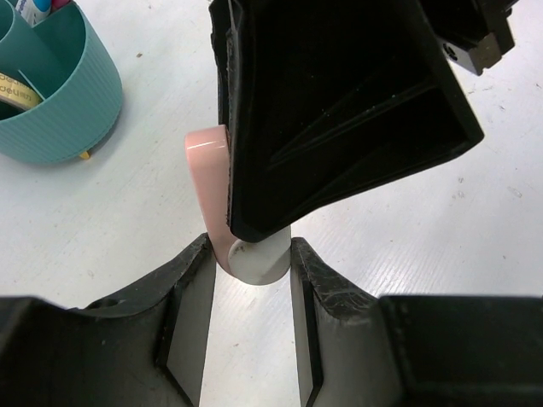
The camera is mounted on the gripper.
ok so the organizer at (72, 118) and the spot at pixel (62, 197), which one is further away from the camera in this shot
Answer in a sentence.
Of the organizer at (72, 118) and the spot at pixel (62, 197), the one sitting further away is the spot at pixel (62, 197).
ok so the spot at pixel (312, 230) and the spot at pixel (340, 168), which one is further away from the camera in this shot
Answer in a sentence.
Of the spot at pixel (312, 230) and the spot at pixel (340, 168), the one sitting further away is the spot at pixel (312, 230).
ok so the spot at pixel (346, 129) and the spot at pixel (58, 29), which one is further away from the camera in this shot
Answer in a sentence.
Of the spot at pixel (346, 129) and the spot at pixel (58, 29), the one sitting further away is the spot at pixel (58, 29).
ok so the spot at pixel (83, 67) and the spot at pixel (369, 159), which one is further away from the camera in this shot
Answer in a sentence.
Of the spot at pixel (83, 67) and the spot at pixel (369, 159), the one sitting further away is the spot at pixel (83, 67).
